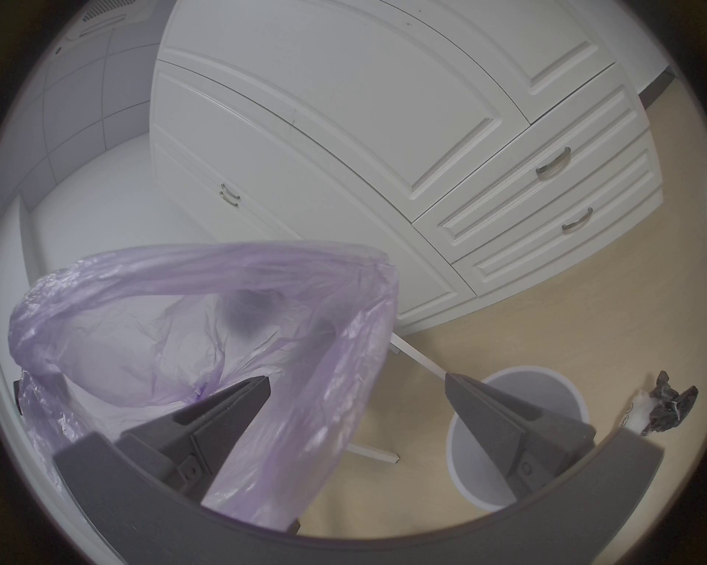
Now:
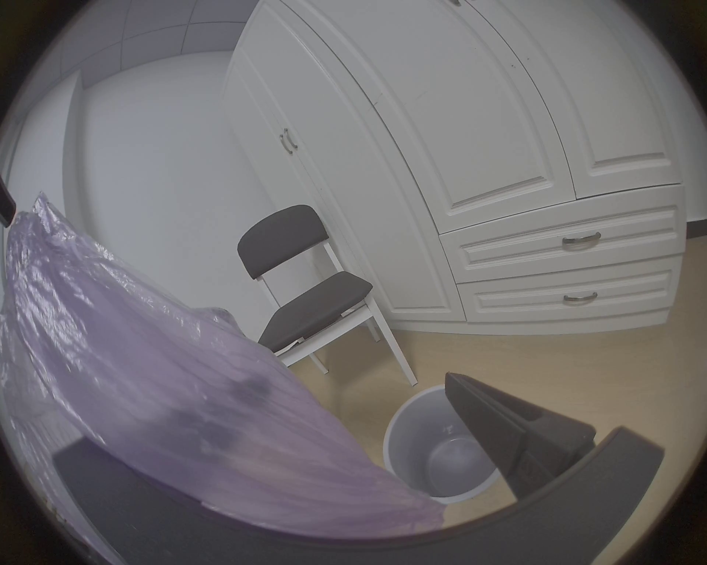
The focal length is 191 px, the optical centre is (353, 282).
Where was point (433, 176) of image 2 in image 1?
[380, 167]
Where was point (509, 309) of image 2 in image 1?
[514, 265]
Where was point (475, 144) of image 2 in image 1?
[407, 116]
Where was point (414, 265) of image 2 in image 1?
[400, 264]
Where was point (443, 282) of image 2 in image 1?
[436, 268]
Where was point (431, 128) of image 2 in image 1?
[357, 121]
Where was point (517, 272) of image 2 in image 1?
[506, 225]
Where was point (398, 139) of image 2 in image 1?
[329, 147]
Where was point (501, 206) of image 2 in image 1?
[461, 166]
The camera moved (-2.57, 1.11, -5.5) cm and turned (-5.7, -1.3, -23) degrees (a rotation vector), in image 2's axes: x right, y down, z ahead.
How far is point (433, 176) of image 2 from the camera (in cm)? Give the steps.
Same point in image 1: (380, 167)
Lens distortion: too large to triangulate
Estimated depth: about 46.7 cm
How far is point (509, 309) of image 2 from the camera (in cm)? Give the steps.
Same point in image 1: (514, 265)
Lens distortion: too large to triangulate
Estimated depth: about 52.4 cm
